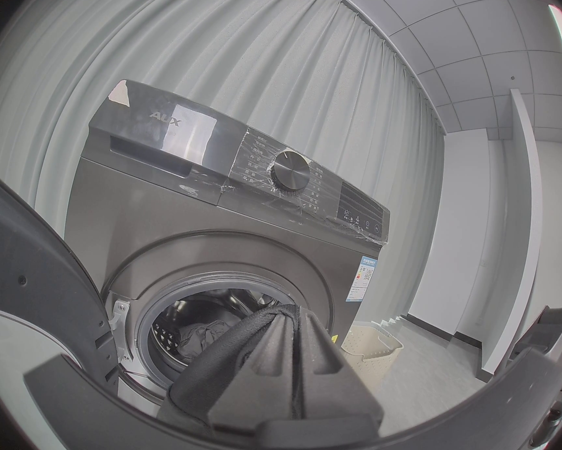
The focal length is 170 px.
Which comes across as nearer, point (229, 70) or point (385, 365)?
point (385, 365)

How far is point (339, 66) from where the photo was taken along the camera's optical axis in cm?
87.9

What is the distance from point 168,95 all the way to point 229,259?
25.2cm

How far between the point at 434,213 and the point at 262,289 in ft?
8.018

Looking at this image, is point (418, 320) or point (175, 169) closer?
point (175, 169)

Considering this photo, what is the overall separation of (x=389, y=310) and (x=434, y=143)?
7.236ft

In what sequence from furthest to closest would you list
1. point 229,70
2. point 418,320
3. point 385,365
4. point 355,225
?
1. point 418,320
2. point 229,70
3. point 385,365
4. point 355,225

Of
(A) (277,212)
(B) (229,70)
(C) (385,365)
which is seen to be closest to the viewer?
(A) (277,212)

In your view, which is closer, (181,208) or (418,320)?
(181,208)

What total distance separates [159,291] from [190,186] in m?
0.158

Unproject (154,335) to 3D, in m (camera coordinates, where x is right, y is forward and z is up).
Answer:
(-0.263, 0.267, -0.226)

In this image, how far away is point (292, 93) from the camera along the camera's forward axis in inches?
30.78

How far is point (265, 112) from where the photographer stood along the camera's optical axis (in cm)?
75.5

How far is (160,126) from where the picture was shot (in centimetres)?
17.1

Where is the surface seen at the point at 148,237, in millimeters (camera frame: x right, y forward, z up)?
(-175, 193, -18)

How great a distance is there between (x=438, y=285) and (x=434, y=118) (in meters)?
2.321

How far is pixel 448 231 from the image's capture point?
1586 millimetres

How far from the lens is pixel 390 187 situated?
1173 millimetres

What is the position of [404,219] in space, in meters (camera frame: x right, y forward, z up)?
(1.148, 1.347, 0.041)

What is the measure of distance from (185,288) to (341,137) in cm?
107.9

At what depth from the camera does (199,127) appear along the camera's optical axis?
194 millimetres

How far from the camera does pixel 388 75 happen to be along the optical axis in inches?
43.42

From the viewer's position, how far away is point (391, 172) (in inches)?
45.81
